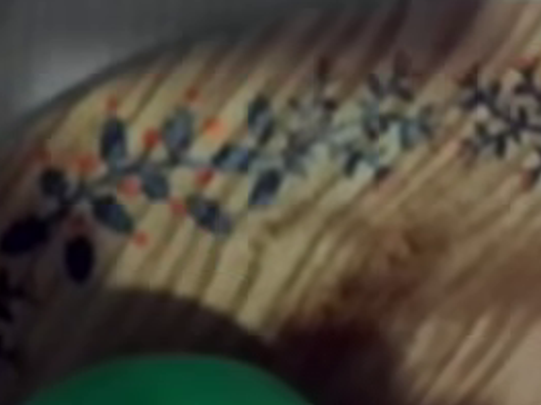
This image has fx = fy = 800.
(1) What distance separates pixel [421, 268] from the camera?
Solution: 0.142 metres.
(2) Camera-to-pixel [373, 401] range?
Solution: 0.143 metres.
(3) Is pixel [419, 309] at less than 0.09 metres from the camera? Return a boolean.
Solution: False
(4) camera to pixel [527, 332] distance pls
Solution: 0.146 metres.
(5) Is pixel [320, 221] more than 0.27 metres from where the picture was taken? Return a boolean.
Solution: False
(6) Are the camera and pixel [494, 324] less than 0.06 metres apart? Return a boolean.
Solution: False
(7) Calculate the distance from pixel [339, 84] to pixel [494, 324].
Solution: 0.054 metres.
